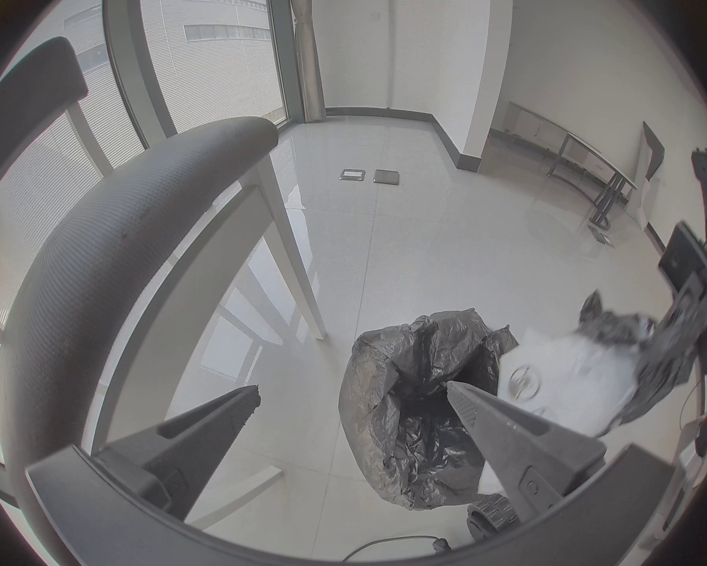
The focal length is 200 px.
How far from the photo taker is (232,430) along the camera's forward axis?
2.62 inches

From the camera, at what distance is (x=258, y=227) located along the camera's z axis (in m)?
0.167

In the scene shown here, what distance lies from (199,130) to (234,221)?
77 millimetres

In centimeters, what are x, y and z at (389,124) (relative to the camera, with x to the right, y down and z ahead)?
(33.8, -143.3, 155.0)

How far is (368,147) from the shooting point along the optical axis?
117.5 centimetres

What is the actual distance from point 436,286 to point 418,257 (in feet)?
0.389

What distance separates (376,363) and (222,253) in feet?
0.624

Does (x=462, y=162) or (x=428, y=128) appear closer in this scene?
(x=462, y=162)

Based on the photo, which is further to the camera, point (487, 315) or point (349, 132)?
point (349, 132)

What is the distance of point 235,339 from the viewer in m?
0.477

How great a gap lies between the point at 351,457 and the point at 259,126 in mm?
522

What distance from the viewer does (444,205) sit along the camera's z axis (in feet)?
2.622

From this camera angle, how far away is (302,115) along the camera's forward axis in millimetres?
1586

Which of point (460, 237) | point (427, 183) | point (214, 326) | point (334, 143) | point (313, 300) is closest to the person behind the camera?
point (313, 300)

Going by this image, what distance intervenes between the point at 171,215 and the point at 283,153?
1418 mm

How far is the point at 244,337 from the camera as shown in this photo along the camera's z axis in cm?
48.1

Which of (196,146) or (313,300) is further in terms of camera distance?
(313,300)

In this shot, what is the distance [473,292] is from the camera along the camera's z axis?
1.824ft

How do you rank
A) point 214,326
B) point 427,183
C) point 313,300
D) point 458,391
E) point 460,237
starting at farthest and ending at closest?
1. point 427,183
2. point 460,237
3. point 214,326
4. point 313,300
5. point 458,391

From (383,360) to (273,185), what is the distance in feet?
0.708

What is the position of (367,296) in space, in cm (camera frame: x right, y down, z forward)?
(3.8, 3.7, 55.1)

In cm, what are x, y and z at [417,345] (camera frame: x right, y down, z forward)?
(7.9, 7.7, 23.6)

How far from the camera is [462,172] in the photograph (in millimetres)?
1011
